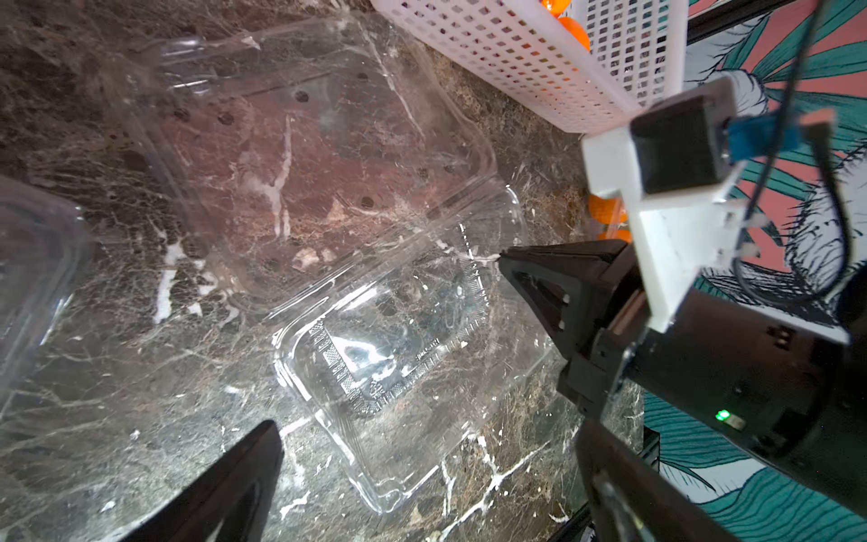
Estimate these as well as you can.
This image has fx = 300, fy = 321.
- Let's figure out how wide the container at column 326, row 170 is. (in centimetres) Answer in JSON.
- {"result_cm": 24.4}
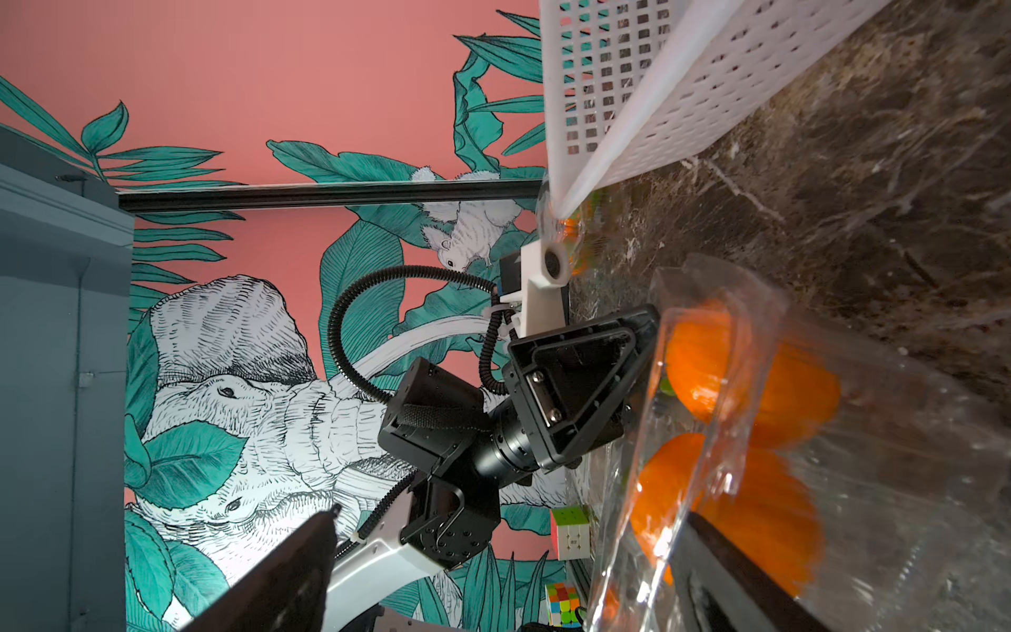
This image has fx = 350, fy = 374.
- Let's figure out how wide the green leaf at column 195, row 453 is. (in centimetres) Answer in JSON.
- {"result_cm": 17.5}
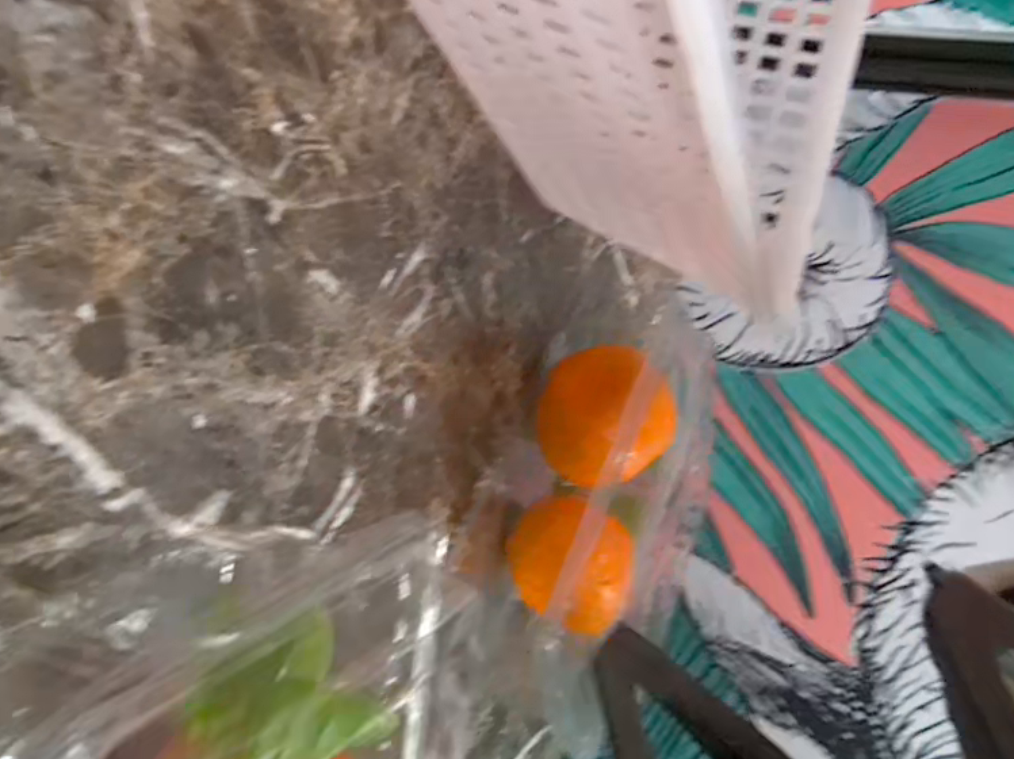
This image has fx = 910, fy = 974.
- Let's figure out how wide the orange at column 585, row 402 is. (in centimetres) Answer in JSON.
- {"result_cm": 6.1}
